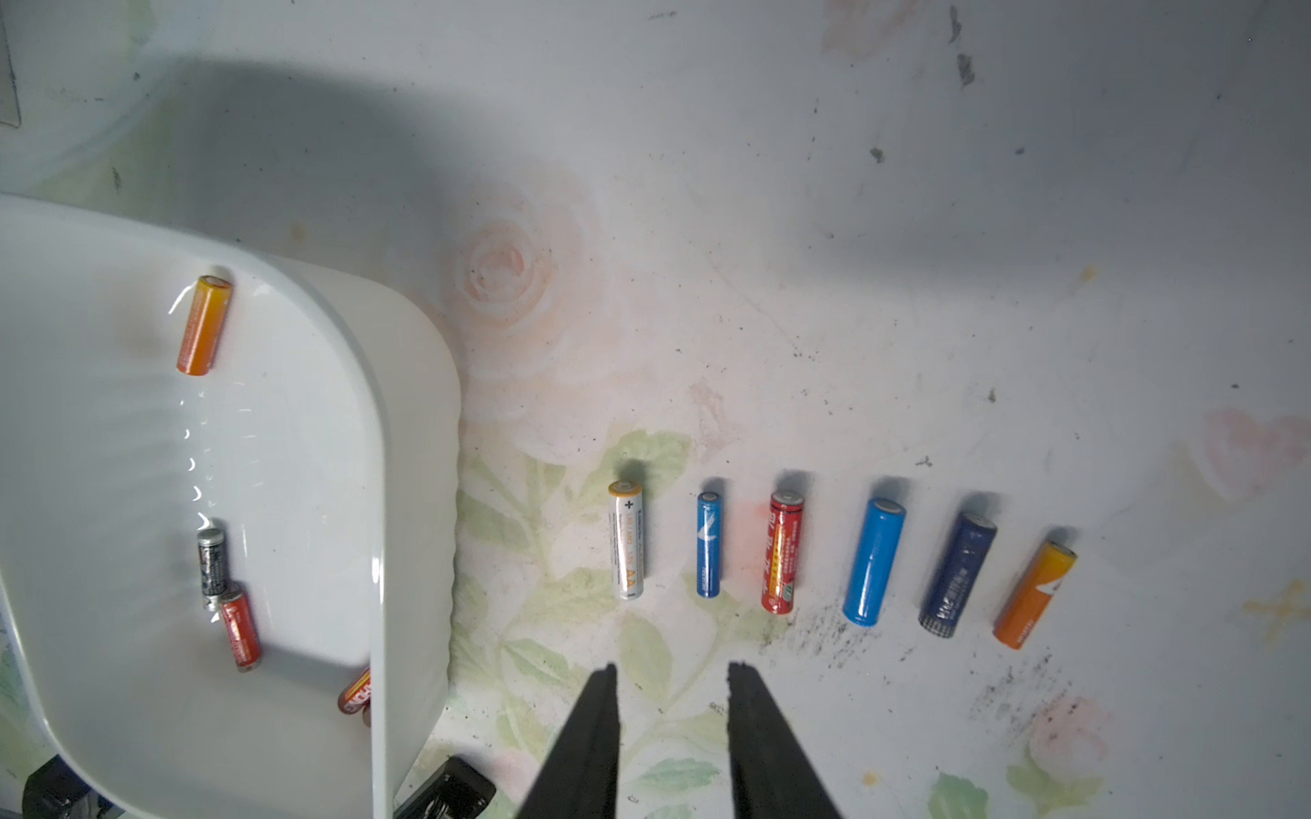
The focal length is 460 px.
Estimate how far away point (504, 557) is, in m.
0.222
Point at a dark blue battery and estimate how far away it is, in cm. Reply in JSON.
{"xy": [976, 530], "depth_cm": 17.5}
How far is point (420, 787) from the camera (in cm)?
26.1
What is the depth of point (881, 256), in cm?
16.6
